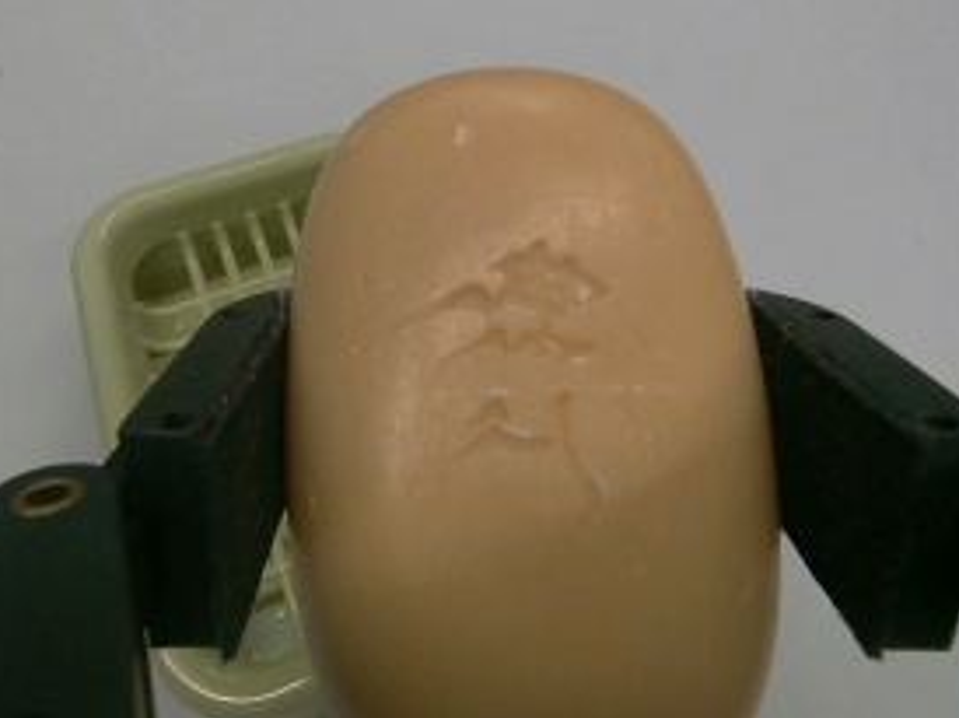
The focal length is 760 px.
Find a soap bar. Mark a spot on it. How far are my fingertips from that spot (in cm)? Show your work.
Where the fingertips would meet: at (502, 352), depth ~ 11.4 cm
Soap bar: at (533, 499), depth ~ 7.2 cm
Ahead = object depth - fingertip depth = 7.2 - 11.4 = -4.2 cm
Right of the fingertips ~ -0.1 cm
Down from the fingertips ~ 1.1 cm
Total distance = sqrt(ahead**2 + right**2 + down**2) = sqrt((-4.2)**2 + (-0.1)**2 + 1.1**2) = 4.3 cm
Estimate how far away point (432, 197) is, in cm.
8.2
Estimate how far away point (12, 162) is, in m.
0.224
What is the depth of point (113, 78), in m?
0.242
